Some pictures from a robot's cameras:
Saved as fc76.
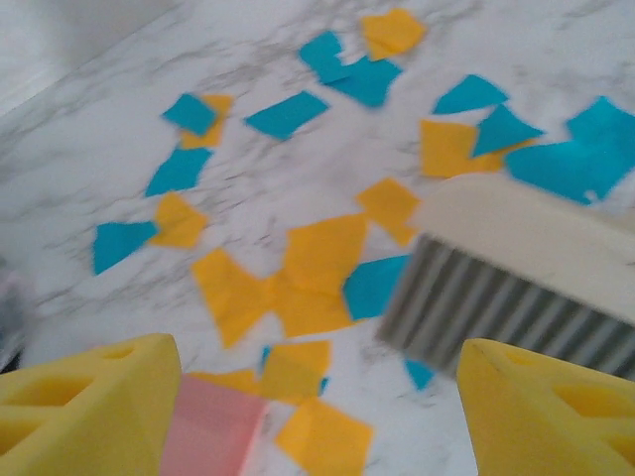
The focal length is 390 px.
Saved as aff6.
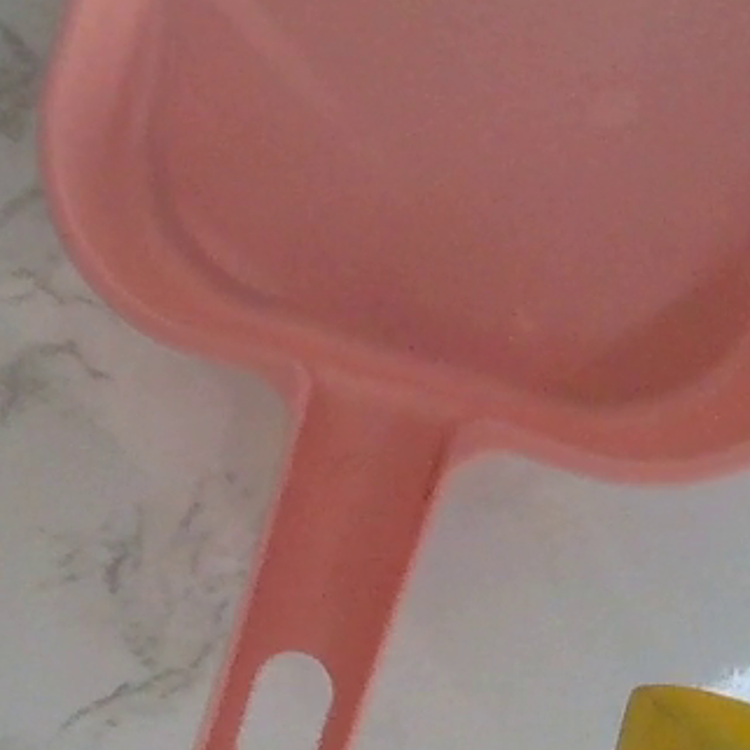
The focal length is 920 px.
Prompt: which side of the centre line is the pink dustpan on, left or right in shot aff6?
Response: right

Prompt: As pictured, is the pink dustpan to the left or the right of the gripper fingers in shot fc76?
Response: left

